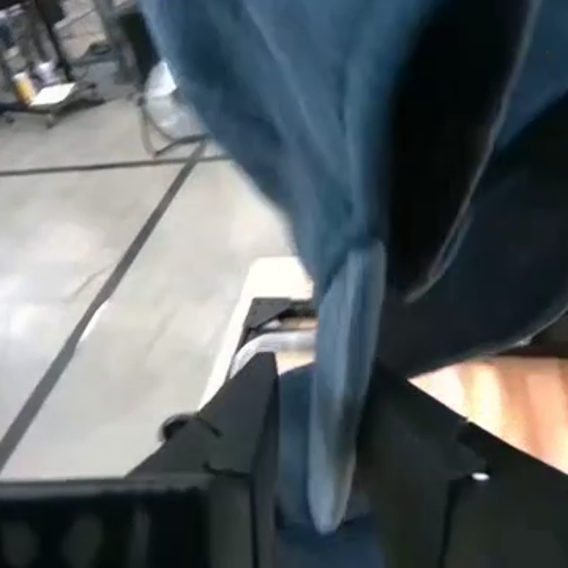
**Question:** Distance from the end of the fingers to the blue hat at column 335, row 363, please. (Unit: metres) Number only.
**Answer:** 0.02

